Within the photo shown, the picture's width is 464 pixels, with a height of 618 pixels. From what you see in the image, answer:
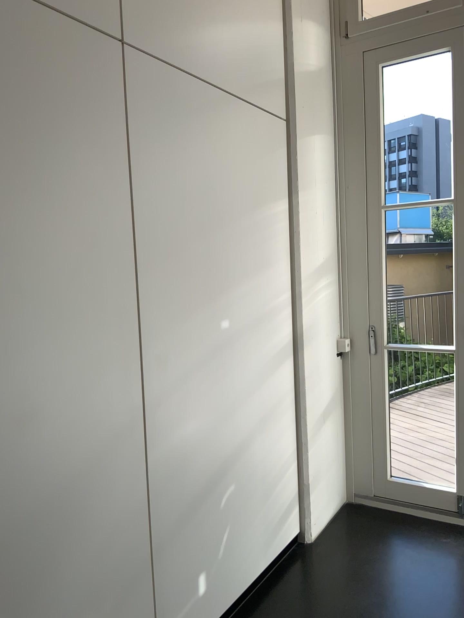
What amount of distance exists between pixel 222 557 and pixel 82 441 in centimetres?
97

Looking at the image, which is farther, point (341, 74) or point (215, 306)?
point (341, 74)

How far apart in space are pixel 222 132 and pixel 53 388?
4.02 feet

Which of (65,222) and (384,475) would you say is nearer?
(65,222)

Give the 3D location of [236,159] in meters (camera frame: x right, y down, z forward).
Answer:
(0.02, -0.62, 2.15)

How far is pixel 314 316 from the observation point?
9.02ft

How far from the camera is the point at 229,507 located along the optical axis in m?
2.12

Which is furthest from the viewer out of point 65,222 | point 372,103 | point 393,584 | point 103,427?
point 372,103

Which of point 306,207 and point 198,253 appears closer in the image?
point 198,253

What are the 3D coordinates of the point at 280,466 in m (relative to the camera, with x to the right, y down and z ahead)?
(0.23, 0.78, 2.52)

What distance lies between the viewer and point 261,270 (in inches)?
92.3

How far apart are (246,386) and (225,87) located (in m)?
1.24

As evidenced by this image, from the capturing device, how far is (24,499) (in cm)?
129

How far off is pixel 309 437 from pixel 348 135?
1.68m

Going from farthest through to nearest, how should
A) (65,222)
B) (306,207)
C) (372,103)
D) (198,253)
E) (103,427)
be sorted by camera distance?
(372,103)
(306,207)
(198,253)
(103,427)
(65,222)

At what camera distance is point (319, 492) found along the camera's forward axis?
2.79 meters

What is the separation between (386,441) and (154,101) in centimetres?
226

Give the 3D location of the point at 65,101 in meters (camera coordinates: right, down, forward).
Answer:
(-0.45, -0.56, 1.39)

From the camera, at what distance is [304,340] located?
2.66 meters

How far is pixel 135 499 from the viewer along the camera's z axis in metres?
1.64

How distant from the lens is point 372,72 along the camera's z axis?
284 cm

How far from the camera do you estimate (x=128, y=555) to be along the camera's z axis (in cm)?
161

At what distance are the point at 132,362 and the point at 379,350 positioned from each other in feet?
5.72
